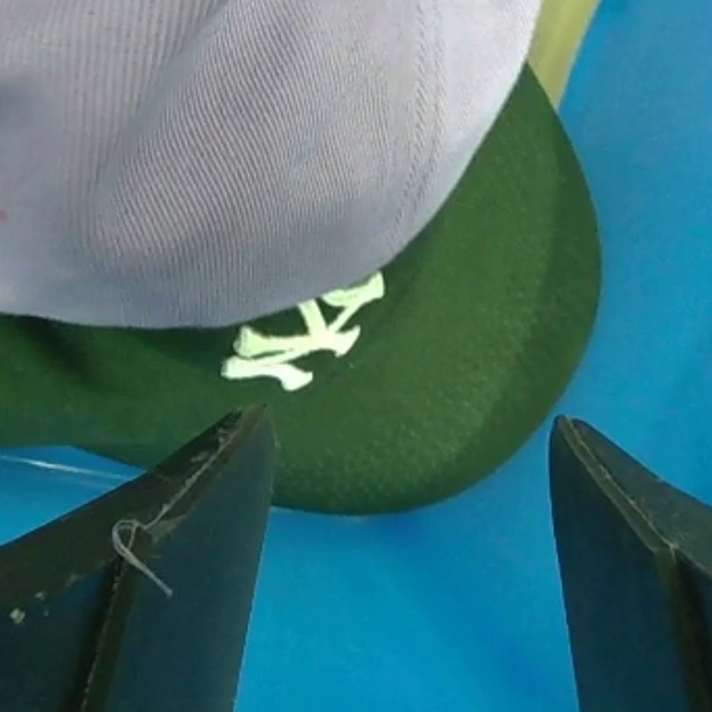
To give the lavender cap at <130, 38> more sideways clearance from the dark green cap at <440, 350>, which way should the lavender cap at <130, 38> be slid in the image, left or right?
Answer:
left
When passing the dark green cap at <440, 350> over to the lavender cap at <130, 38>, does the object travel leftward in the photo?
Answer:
yes
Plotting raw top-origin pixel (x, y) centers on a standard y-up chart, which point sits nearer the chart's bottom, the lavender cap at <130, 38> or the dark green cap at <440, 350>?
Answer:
the lavender cap
